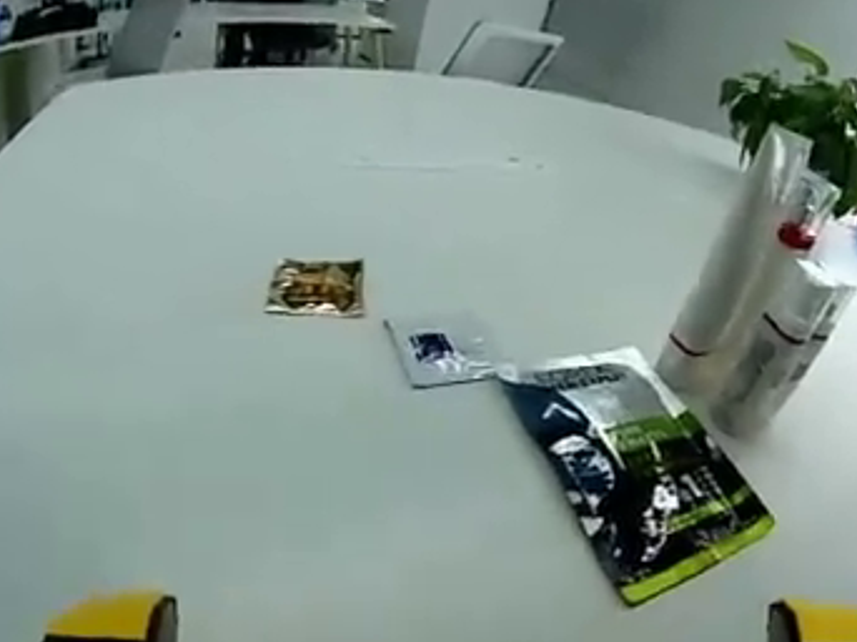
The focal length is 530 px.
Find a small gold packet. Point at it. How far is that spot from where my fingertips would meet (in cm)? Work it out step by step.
Where the fingertips would meet: at (459, 576), depth ≈ 12.4 cm
Small gold packet: at (319, 289), depth ≈ 34.7 cm
Ahead = object depth - fingertip depth = 34.7 - 12.4 = 22.3 cm
Right of the fingertips ≈ -10.0 cm
Down from the fingertips ≈ -10.6 cm
Distance = √(ahead² + right² + down²) = √(22.3² + (-10.0)² + (-10.6)²) = 26.6 cm
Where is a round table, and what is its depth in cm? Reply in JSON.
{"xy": [109, 425], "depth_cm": 22.5}
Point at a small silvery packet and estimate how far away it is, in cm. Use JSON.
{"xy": [444, 352], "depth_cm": 32.5}
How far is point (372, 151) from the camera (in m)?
0.58
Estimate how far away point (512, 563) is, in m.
0.23
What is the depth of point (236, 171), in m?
0.47
